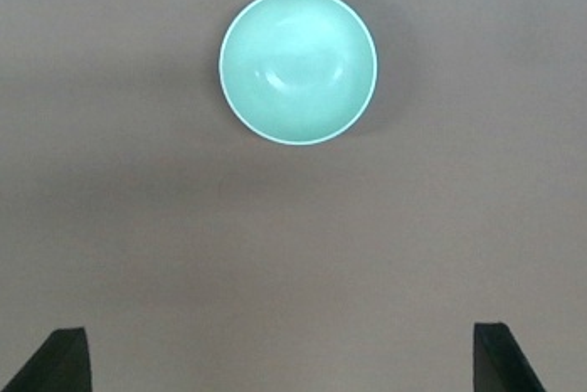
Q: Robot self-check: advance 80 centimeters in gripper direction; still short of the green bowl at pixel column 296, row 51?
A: no
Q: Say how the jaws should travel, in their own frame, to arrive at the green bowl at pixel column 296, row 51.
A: 1.1 centimeters to the left, 5.4 centimeters up, 44.4 centimeters forward
